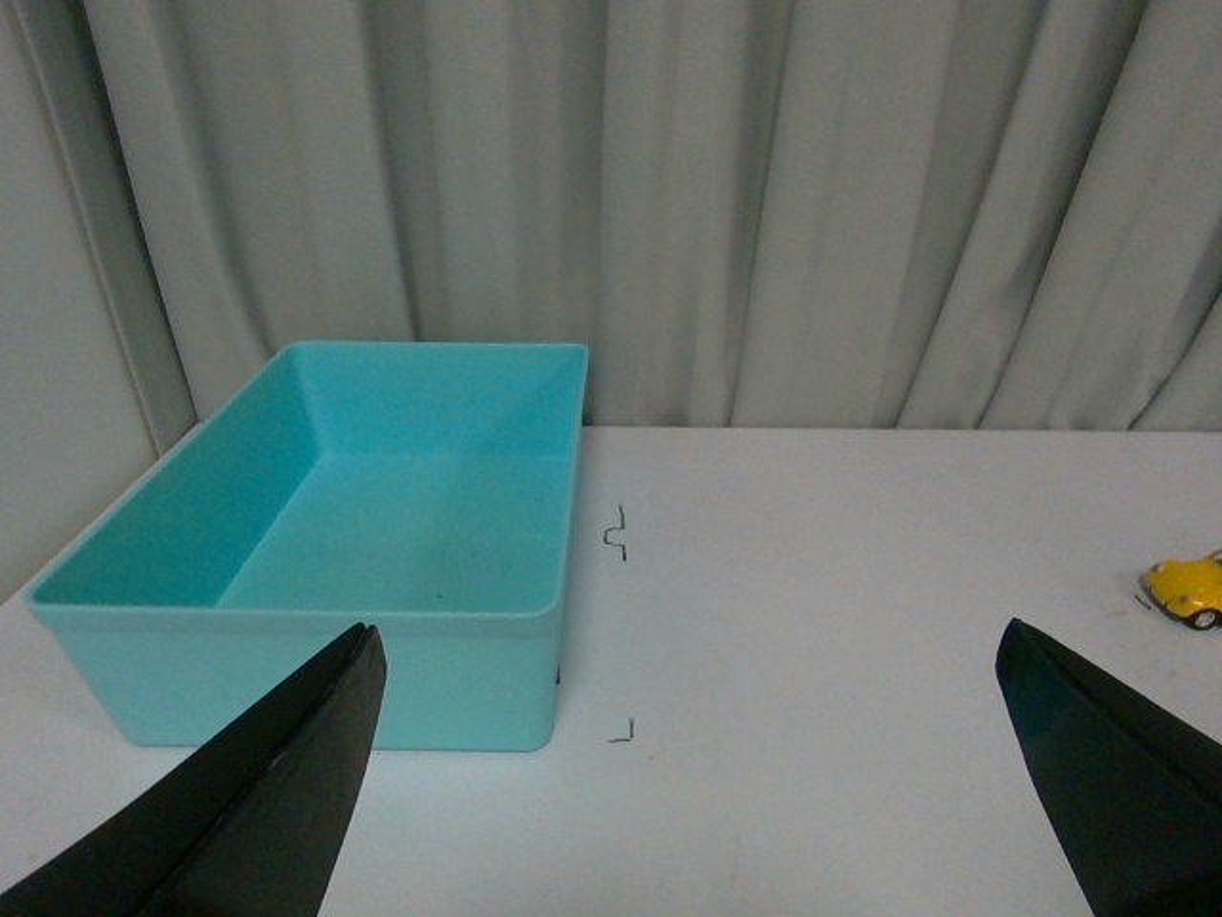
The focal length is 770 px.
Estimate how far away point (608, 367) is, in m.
0.621
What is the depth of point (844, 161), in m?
0.543
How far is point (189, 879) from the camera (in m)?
0.062
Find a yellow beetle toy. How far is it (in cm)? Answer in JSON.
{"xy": [1186, 587], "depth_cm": 47.2}
